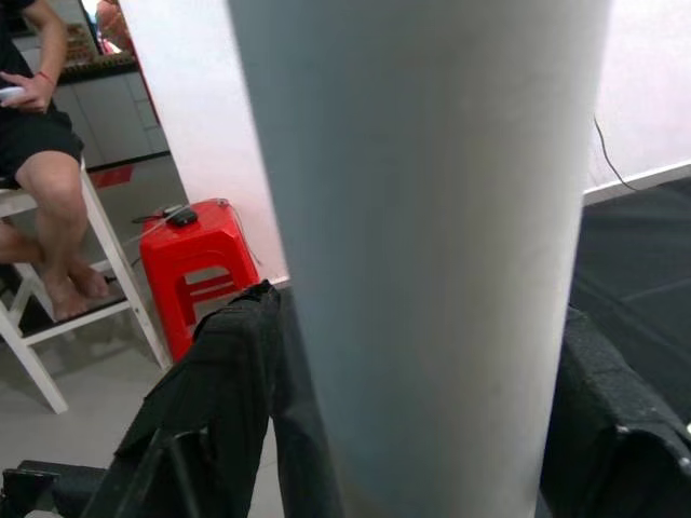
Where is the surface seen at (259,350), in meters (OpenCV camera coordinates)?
(-0.015, 0.017, 0.081)

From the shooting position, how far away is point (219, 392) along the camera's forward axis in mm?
66

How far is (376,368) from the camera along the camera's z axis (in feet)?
0.188

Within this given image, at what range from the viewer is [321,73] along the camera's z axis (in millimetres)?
43

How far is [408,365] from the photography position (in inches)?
2.20

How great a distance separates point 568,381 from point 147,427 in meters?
0.063

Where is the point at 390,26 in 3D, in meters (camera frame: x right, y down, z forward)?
(0.004, -0.021, 0.040)

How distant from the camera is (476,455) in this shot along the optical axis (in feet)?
0.201

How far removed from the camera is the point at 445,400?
0.057 m

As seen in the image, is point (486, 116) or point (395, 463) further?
point (395, 463)

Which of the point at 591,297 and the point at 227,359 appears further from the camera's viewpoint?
the point at 591,297

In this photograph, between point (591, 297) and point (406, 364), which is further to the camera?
point (591, 297)

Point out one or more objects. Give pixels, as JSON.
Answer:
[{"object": "red stool", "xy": [200, 270]}, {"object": "person", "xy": [43, 141]}]

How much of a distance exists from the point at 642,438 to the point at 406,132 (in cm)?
5.1

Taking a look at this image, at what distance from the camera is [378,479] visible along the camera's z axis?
68 millimetres

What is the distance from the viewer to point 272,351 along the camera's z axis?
91 mm

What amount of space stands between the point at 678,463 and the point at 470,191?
0.044m
